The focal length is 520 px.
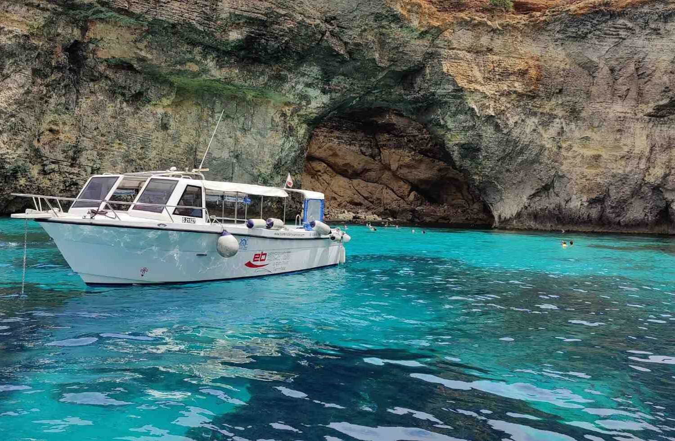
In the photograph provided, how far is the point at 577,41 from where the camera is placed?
37906mm

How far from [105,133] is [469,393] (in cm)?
3151

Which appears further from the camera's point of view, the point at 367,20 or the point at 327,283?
the point at 367,20

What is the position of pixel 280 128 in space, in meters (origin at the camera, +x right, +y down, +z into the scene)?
(-4.04, -6.46, 36.56)

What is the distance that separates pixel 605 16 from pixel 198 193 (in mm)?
35597

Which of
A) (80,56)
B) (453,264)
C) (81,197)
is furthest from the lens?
(80,56)

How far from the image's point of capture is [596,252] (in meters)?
23.1

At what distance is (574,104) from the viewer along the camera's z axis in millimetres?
38656

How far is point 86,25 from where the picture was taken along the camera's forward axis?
1175 inches

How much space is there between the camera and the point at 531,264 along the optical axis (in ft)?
59.8

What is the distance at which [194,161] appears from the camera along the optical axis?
3528 centimetres

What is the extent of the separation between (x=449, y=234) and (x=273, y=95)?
49.4ft

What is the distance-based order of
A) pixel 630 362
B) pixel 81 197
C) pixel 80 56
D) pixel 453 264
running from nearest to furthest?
1. pixel 630 362
2. pixel 81 197
3. pixel 453 264
4. pixel 80 56

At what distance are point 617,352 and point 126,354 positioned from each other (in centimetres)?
667

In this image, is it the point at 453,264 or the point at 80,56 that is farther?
the point at 80,56

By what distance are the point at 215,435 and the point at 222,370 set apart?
165 centimetres

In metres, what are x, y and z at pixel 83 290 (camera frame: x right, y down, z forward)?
(-5.28, 1.45, 10.78)

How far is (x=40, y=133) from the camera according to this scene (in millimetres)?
30000

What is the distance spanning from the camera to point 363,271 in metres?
15.6

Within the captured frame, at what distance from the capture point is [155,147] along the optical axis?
3362 centimetres

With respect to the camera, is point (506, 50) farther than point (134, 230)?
Yes

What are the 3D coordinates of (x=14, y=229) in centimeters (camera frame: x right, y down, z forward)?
(-1457, 43, 2344)

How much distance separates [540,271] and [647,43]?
29730 mm
